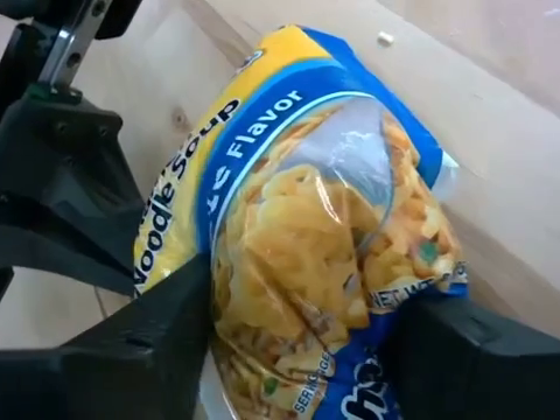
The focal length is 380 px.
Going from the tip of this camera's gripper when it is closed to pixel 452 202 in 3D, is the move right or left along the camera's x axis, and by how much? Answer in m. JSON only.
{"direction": "right", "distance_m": 0.046}

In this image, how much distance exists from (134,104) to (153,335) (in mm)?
171

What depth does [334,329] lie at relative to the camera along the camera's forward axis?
0.080 meters

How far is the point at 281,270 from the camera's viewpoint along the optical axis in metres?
0.079

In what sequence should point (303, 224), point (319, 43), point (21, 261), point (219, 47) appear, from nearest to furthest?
point (303, 224), point (319, 43), point (21, 261), point (219, 47)

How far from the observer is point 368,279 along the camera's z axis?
8.0 cm

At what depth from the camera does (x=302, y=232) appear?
0.078 metres

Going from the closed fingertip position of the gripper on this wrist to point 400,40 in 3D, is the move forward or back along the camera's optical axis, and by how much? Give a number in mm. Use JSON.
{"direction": "forward", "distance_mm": 27}

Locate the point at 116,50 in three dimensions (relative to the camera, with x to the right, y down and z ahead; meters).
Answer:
(-0.101, -0.098, 0.227)

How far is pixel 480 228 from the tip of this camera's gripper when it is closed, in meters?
0.053

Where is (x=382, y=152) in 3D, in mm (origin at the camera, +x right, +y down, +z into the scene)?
(22, -12, 83)

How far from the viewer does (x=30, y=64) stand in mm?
125

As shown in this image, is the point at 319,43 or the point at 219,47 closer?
the point at 319,43

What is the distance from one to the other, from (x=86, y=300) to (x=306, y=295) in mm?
144

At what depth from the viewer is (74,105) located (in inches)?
5.26

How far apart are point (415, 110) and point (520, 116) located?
3.0cm

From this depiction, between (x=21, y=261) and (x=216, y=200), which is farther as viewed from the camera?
(x=21, y=261)

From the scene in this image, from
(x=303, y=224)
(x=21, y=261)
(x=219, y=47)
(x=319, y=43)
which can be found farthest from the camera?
(x=219, y=47)

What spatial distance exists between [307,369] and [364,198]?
0.124 feet

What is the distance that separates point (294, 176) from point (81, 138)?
0.322 ft

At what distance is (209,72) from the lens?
0.180 m

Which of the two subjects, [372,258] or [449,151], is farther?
[449,151]

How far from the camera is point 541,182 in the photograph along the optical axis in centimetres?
10.6

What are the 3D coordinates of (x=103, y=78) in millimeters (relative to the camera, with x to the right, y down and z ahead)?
(-108, -80, 226)

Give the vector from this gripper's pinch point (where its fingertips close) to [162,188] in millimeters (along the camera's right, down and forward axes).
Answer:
(-39, -24, 0)

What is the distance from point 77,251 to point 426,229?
0.117m

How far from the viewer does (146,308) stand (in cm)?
7.1
